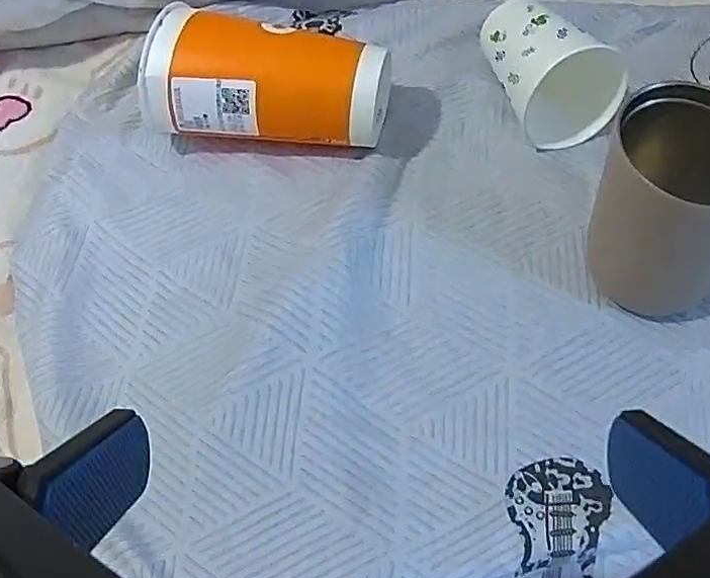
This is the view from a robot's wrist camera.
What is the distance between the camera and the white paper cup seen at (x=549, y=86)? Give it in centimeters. 40.5cm
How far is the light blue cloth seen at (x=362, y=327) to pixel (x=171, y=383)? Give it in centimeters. 10.3cm
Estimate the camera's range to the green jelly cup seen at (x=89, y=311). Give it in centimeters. not in view
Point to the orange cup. (x=266, y=91)
